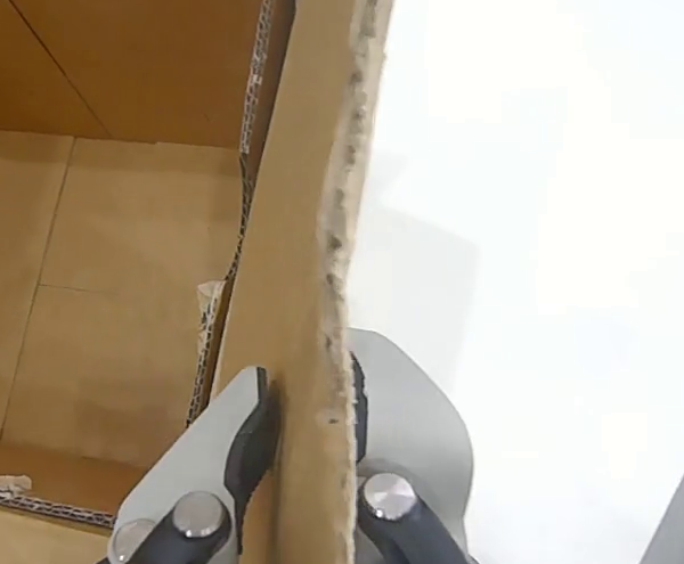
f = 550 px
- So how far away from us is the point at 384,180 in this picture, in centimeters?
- 37.7 centimeters
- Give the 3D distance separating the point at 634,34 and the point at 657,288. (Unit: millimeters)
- 177 millimeters
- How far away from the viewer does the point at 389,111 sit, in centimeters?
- 39.2 centimeters
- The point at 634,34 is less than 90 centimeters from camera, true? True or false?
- true
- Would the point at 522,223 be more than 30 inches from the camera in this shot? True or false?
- false
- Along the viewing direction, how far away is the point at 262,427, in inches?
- 4.2 inches
